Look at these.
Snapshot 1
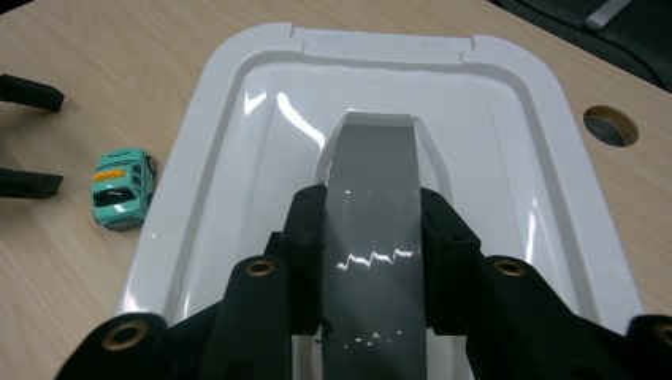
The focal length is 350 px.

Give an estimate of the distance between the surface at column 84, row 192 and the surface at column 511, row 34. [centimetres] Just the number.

45.0

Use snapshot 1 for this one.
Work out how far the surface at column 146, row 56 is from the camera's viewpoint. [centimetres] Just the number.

34.8

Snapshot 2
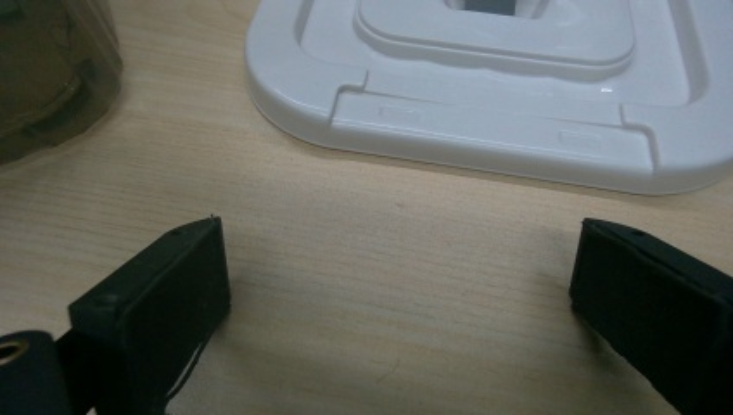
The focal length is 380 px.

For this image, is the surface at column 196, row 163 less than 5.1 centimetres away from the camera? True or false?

False

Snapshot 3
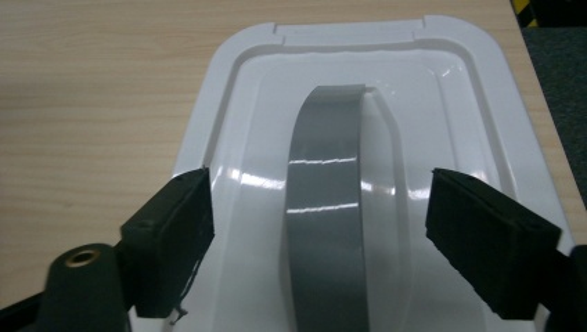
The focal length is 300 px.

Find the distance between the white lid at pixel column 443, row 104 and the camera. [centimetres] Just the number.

16.1

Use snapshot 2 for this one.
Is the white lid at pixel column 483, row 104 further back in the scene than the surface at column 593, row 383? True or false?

True

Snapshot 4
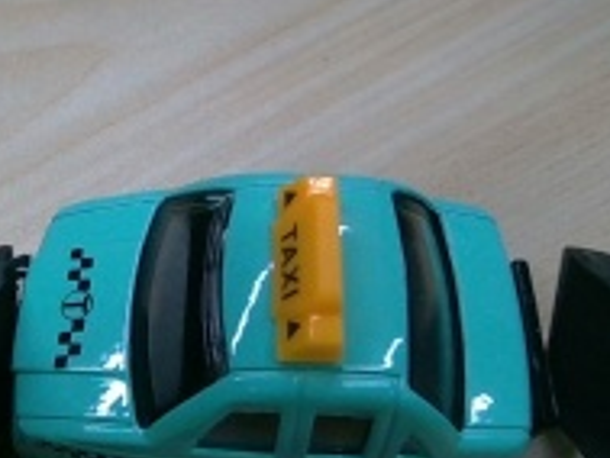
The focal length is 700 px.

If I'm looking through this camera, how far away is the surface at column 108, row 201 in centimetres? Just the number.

8.3

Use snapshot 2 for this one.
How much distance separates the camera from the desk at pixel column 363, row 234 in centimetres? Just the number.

10.7

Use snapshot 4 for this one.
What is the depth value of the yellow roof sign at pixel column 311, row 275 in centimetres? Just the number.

6.4

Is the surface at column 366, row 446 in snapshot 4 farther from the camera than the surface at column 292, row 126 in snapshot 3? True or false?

False

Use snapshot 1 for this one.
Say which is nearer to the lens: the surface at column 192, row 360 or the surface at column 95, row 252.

surface at column 192, row 360

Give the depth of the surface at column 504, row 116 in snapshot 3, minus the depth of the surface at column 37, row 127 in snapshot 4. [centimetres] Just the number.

2.4

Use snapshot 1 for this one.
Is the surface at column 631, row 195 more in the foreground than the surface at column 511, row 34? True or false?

True

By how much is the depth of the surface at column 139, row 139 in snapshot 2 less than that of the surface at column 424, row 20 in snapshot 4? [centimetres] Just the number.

2.1

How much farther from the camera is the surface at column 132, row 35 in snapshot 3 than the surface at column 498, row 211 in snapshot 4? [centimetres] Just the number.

10.7

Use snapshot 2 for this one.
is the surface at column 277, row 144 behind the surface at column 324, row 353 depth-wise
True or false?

True

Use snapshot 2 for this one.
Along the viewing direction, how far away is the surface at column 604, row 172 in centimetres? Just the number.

10.7

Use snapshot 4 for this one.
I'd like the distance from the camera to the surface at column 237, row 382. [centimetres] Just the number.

6.4

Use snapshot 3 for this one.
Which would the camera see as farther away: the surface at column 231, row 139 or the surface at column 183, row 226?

surface at column 231, row 139

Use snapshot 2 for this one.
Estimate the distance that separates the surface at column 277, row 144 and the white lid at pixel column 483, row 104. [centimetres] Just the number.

6.7

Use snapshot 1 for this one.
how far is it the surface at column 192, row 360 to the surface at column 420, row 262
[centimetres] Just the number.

5.4

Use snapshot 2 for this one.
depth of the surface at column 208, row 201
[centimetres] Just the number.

11.2

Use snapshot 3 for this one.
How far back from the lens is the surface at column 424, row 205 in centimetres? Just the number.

13.7

